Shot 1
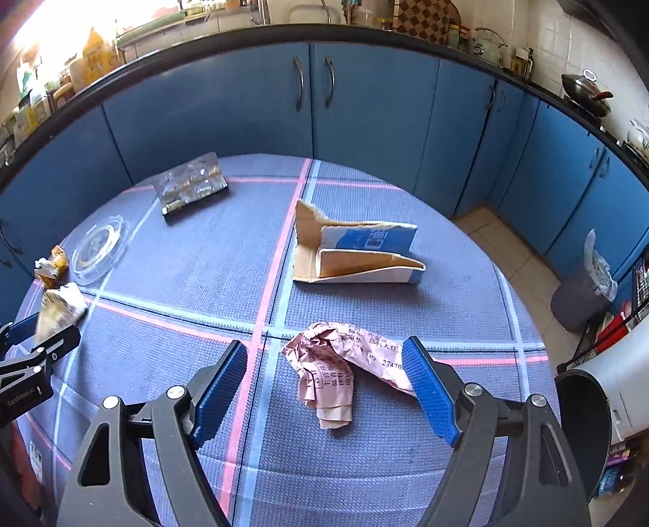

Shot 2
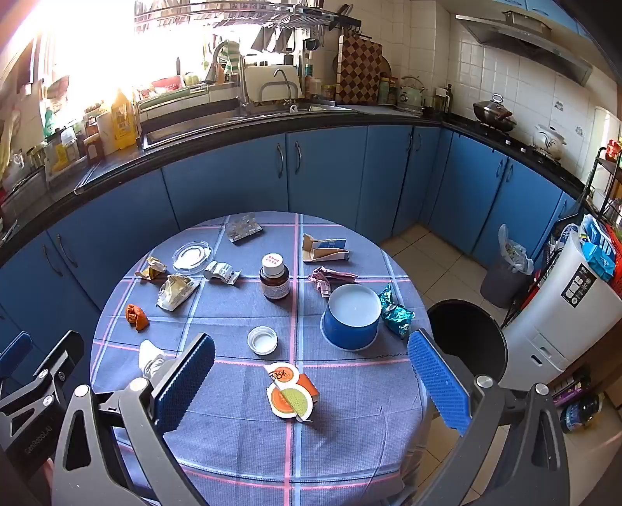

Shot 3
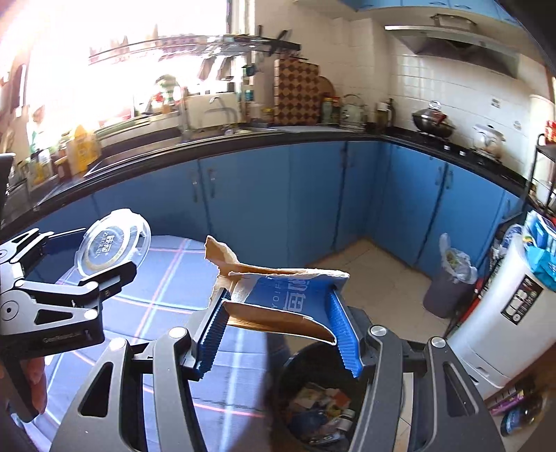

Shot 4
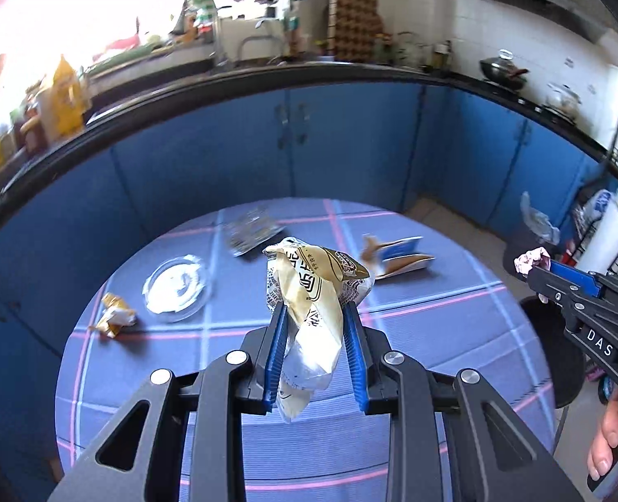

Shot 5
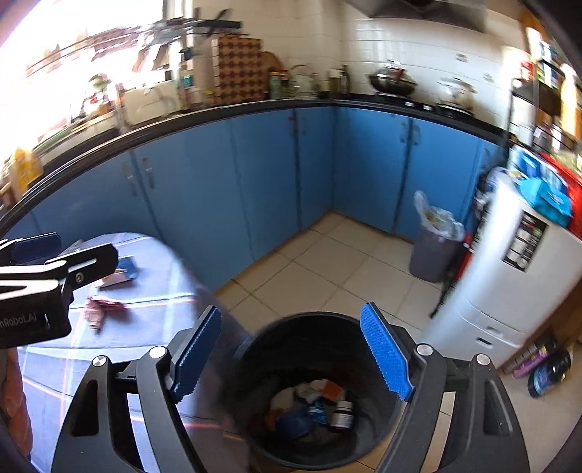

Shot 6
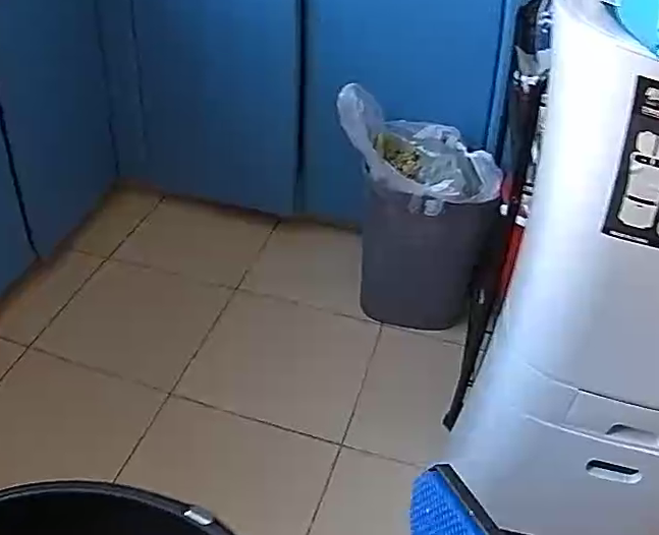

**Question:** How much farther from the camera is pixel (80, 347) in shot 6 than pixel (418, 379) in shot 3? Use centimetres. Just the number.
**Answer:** 100.4

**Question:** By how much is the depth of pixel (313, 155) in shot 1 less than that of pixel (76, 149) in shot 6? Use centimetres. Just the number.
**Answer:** 73.9

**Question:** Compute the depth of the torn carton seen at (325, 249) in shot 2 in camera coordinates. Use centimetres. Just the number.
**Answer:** 42.0

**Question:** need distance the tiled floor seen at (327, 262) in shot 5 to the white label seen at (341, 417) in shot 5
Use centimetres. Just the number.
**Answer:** 87.0

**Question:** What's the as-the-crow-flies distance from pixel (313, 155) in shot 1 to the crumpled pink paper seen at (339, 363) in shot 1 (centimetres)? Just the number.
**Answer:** 49.7

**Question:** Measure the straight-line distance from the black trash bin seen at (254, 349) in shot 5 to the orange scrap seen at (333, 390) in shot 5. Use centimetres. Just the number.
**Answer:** 24.3

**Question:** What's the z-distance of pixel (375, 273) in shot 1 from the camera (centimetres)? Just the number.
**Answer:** 14.5

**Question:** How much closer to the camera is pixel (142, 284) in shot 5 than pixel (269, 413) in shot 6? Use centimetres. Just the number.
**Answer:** 72.6

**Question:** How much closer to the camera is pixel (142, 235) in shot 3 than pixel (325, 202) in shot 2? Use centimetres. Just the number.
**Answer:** 75.9

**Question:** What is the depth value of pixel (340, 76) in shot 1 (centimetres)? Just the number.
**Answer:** 37.8

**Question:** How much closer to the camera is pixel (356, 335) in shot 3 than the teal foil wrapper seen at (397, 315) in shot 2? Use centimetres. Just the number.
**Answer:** 24.5

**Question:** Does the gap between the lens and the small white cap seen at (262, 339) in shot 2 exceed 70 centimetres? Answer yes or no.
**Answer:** no

